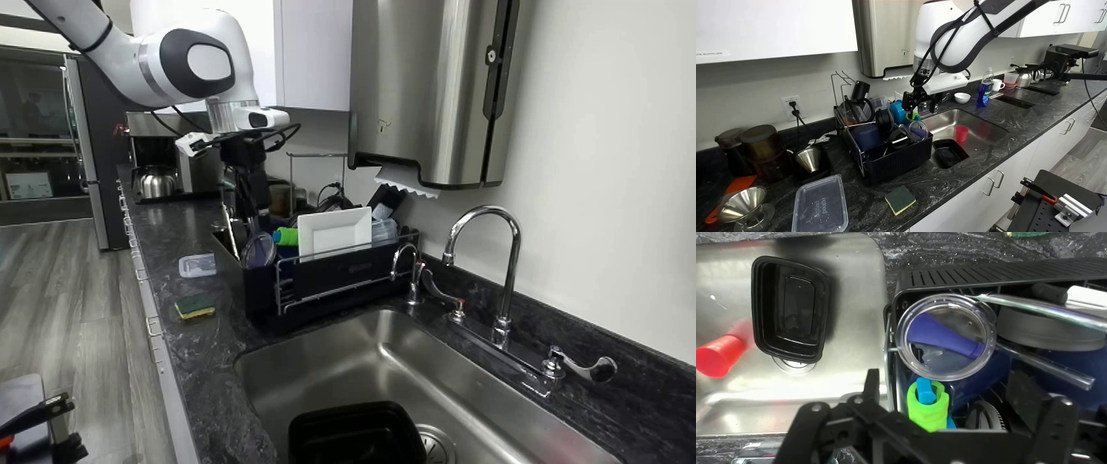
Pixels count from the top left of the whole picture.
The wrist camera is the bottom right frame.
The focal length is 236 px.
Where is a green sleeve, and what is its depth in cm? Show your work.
Location: (928, 412)
Edges: (907, 407), (948, 406)
Size in pixels = √((948 − 907)² + (407 − 406)²) = 41 px
Real size ≈ 3.5 cm
Depth = focal length × real size / size in pixels = 236 × 3.5 / 41 = 20.1 cm
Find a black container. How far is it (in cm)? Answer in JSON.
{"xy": [799, 309], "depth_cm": 54.4}
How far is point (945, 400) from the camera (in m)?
0.20
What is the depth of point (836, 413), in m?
0.11
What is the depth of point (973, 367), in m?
0.20
